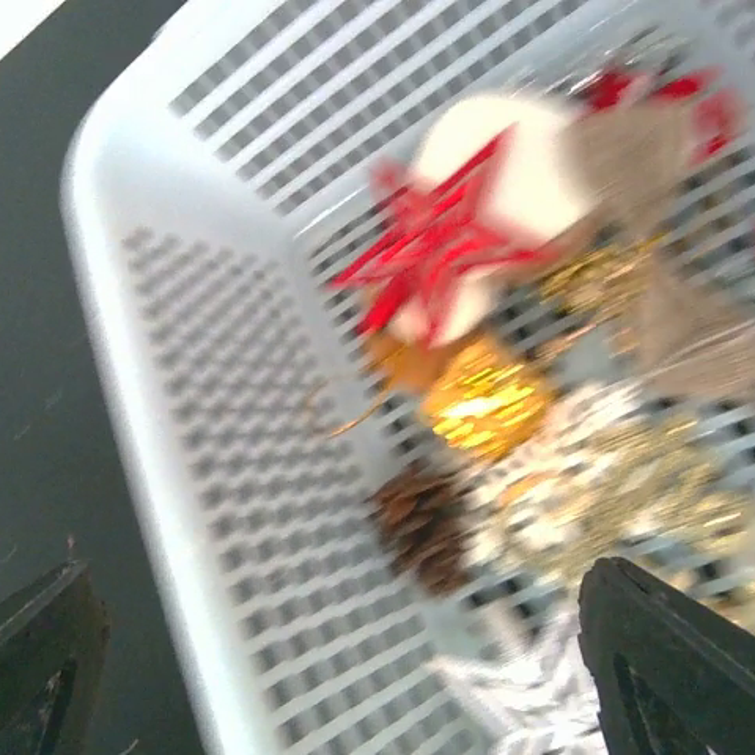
**Question:** If y grows downward from the top of the photo, does the gold ball have a smaller y than the pine cone?
**Answer:** yes

**Question:** Pushing a blind up over this picture from the bottom, which disappears first: the red star or the pine cone?
**Answer:** the pine cone

